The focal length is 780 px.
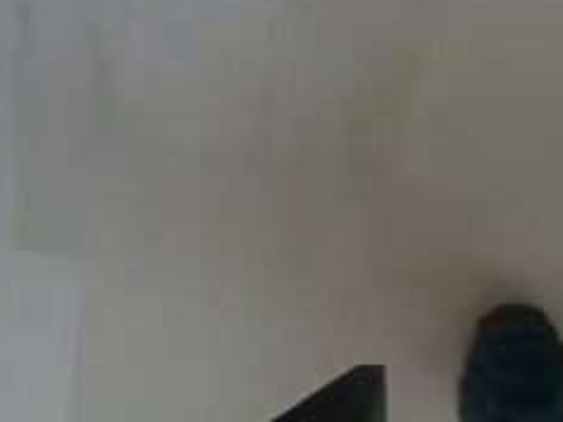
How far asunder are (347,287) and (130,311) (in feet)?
0.127

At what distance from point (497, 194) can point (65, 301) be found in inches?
3.09

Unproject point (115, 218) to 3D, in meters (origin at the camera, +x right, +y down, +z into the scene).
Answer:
(-0.027, 0.002, 0.143)

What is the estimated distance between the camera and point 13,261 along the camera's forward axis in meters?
0.148

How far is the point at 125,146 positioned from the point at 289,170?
2.7 cm

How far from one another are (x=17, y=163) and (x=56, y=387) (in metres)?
0.041

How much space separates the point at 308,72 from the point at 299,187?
1.9 centimetres

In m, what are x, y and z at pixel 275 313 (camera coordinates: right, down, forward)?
(-0.001, 0.019, 0.144)

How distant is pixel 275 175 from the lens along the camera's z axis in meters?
0.138

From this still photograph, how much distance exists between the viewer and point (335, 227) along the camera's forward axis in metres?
0.138

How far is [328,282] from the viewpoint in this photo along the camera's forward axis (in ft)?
0.463

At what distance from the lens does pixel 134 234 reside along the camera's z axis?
14.4 cm

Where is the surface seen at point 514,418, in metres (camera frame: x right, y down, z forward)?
(0.038, 0.035, 0.122)

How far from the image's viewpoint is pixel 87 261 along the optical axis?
0.479 ft

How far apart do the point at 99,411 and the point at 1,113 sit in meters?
0.055

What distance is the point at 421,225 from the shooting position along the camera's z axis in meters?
0.136

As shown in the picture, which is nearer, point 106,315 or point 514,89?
point 514,89

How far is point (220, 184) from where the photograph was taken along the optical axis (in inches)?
5.49

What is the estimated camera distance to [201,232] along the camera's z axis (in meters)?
0.142
